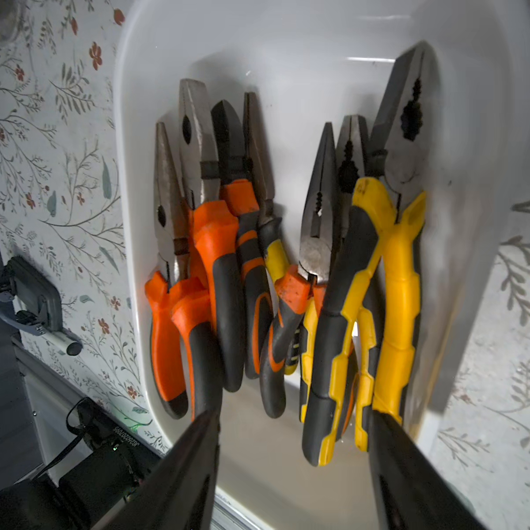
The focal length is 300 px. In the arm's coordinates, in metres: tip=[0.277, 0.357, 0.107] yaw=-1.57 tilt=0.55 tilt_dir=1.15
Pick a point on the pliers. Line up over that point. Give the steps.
Pliers: at (276, 256)
Spot straight below the gripper: (345, 362)
Gap right in the image: about -0.060 m
Gap up in the image: about 0.030 m
Image right, in the arm's axes = (cos(yaw), sin(yaw)) = (cos(-1.57), sin(-1.57)) = (0.001, -1.000)
Image up, in the arm's axes = (-sin(yaw), cos(yaw)) = (1.000, 0.001)
Move = gap right * image right + gap up * image up = -0.060 * (0.001, -1.000) + 0.030 * (1.000, 0.001) = (0.030, 0.060) m
Target = tip + move = (0.277, 0.357) + (0.030, 0.060) = (0.307, 0.417) m
Distance to move = sqrt(0.030^2 + 0.060^2) = 0.067 m
Already lined up (within 0.02 m)? 0.067 >= 0.02, so no
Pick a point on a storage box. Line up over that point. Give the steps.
Storage box: at (142, 137)
Spot straight below the gripper: (345, 362)
Gap right in the image: about -0.108 m
Gap up in the image: about 0.091 m
Image right, in the arm's axes = (cos(yaw), sin(yaw)) = (cos(-1.57), sin(-1.57)) = (0.001, -1.000)
Image up, in the arm's axes = (-sin(yaw), cos(yaw)) = (1.000, 0.001)
Move = gap right * image right + gap up * image up = -0.108 * (0.001, -1.000) + 0.091 * (1.000, 0.001) = (0.091, 0.108) m
Target = tip + move = (0.277, 0.357) + (0.091, 0.108) = (0.368, 0.465) m
Distance to move = sqrt(0.091^2 + 0.108^2) = 0.141 m
Already lined up (within 0.02 m)? 0.141 >= 0.02, so no
